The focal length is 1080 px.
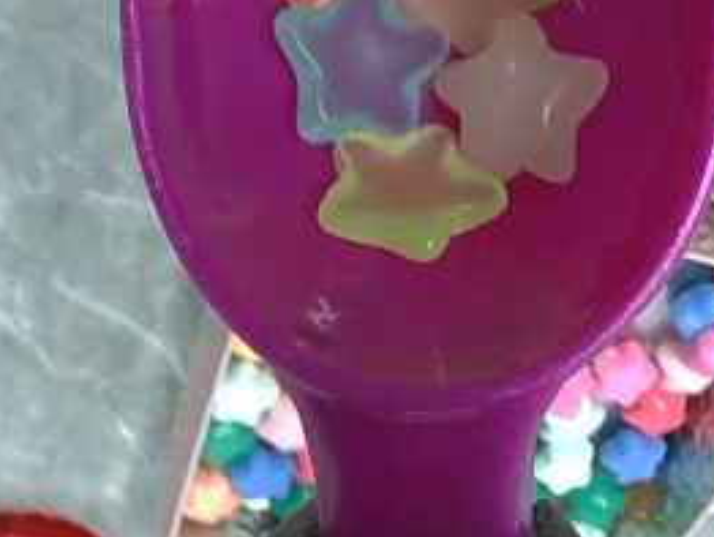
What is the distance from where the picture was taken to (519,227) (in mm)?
103

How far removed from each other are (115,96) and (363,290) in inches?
8.12

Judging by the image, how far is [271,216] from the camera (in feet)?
0.344

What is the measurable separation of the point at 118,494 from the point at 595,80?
32.0cm

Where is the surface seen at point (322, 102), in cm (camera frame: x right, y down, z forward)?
(-0.3, -1.5, 10.3)

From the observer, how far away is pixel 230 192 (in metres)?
0.105

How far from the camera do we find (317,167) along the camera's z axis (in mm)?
104

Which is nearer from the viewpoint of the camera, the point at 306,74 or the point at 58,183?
the point at 306,74

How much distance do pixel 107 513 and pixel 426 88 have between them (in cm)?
32.3

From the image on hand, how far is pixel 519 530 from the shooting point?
4.33 inches

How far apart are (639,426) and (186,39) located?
0.974ft

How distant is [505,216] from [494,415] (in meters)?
0.019

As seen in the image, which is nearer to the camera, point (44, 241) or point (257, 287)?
point (257, 287)

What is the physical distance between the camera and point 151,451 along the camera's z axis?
1.230 ft

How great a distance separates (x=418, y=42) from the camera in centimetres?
10.1

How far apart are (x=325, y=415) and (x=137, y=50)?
3.9 centimetres

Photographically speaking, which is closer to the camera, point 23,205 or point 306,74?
point 306,74

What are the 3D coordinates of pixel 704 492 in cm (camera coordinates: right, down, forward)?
(11.9, 7.6, 35.1)

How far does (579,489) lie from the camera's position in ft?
1.249

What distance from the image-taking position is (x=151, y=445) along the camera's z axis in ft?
1.224

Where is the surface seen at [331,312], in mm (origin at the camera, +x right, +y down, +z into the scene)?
(-2, 4, 104)
